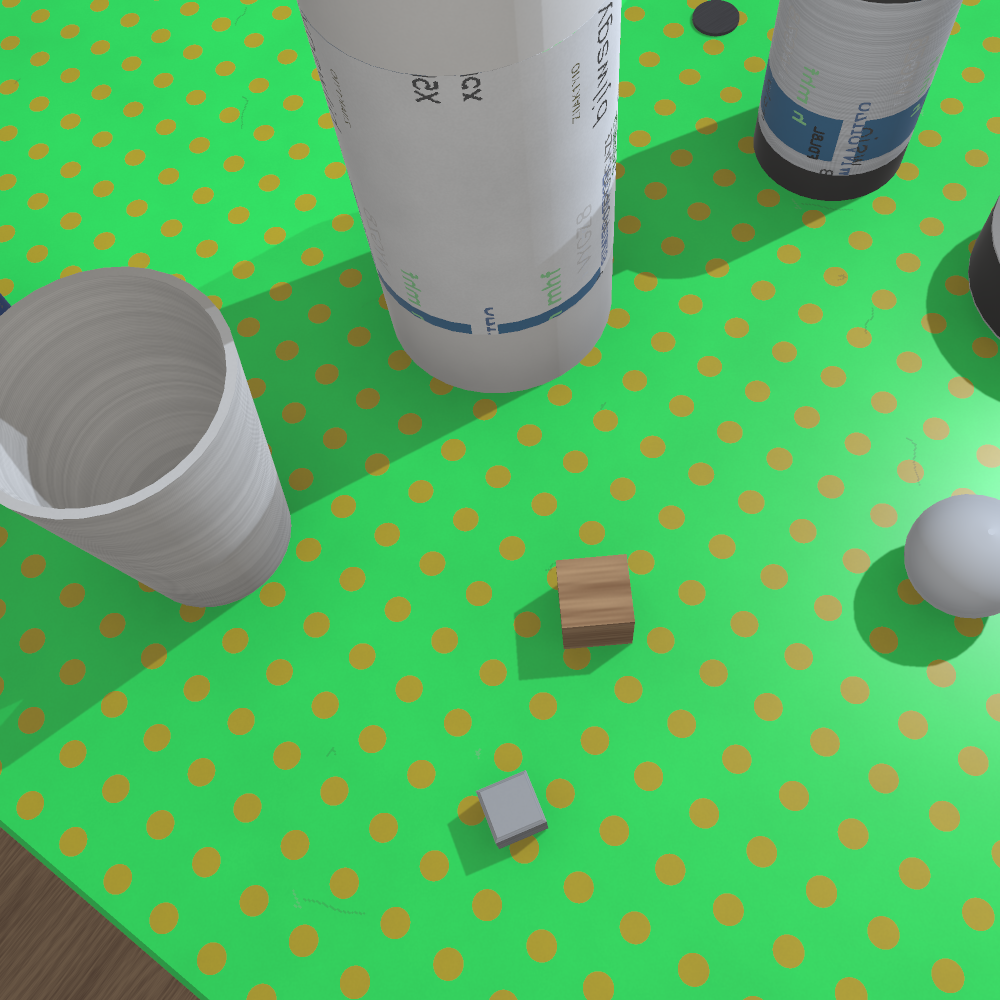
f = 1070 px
estimated depth of the cup @ (126, 421):
36 centimetres
estimated depth of pixel (66, 498):
34 centimetres
estimated depth of the block @ (512, 809):
32 centimetres
estimated depth of the cube @ (595, 601):
34 centimetres
estimated depth of pixel (756, 119):
45 centimetres
estimated depth of the coin @ (715, 18):
47 centimetres
